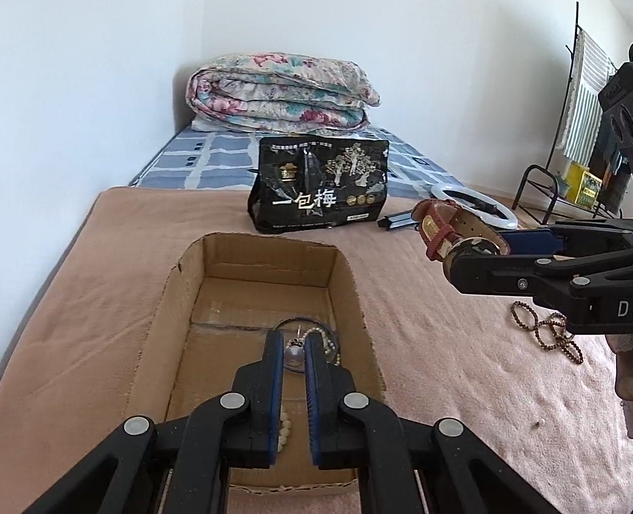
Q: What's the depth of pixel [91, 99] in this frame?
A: Around 38.5 centimeters.
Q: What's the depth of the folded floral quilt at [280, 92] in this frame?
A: Around 103.8 centimeters.
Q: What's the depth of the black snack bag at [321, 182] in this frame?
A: Around 48.3 centimeters.
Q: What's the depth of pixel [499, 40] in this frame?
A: Around 137.7 centimeters.
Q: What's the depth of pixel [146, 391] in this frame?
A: Around 18.7 centimeters.
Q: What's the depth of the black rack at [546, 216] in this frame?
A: Around 160.1 centimeters.
